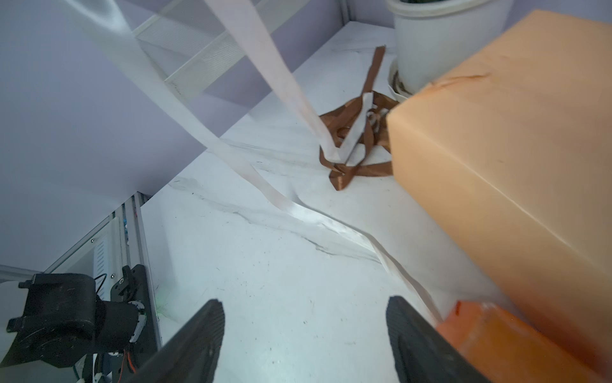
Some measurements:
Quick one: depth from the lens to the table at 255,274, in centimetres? About 32.6cm from the camera.
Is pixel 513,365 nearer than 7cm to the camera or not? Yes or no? no
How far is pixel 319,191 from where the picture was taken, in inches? Depth: 14.0in.
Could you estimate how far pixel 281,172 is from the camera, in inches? Pixel 281,172 sits about 16.0in away.
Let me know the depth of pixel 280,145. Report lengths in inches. I'd estimate 17.5in.
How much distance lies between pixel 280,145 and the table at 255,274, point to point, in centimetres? Around 24.0cm, point to point.
